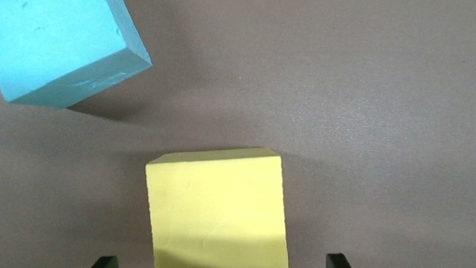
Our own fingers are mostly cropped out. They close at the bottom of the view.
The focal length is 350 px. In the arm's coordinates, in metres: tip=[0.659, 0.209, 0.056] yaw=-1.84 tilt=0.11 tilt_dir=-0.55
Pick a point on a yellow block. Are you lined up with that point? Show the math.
Yellow block: pixel (217, 211)
Going straight down, the gripper lands at: (223, 258)
Offset right in the picture: about -0.002 m
Offset up in the picture: about 0.022 m
Picture right, in the arm's axes = (cos(yaw), sin(yaw)) = (cos(-1.84), sin(-1.84)) = (-0.266, -0.964)
Picture up, in the arm's axes = (-sin(yaw), cos(yaw)) = (0.964, -0.266)
Move = offset right * picture right + offset up * picture up = -0.002 * (-0.266, -0.964) + 0.022 * (0.964, -0.266) = (0.022, -0.004) m
Target = tip + move = (0.659, 0.209) + (0.022, -0.004) = (0.681, 0.205) m
Length of the move = sqrt(0.022^2 + (-0.004)^2) = 0.022 m
Lined up (within 0.02 m)? 0.022 >= 0.02, so no
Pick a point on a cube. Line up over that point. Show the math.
Cube: pixel (45, 12)
Going straight down, the gripper lands at: (223, 258)
Offset right in the picture: about -0.080 m
Offset up in the picture: about 0.116 m
Picture right, in the arm's axes = (cos(yaw), sin(yaw)) = (cos(-1.84), sin(-1.84)) = (-0.266, -0.964)
Picture up, in the arm's axes = (-sin(yaw), cos(yaw)) = (0.964, -0.266)
Move = offset right * picture right + offset up * picture up = -0.080 * (-0.266, -0.964) + 0.116 * (0.964, -0.266) = (0.133, 0.046) m
Target = tip + move = (0.659, 0.209) + (0.133, 0.046) = (0.792, 0.255) m
Length of the move = sqrt(0.133^2 + 0.046^2) = 0.141 m
Lined up before moving (within 0.02 m)? 0.141 >= 0.02, so no
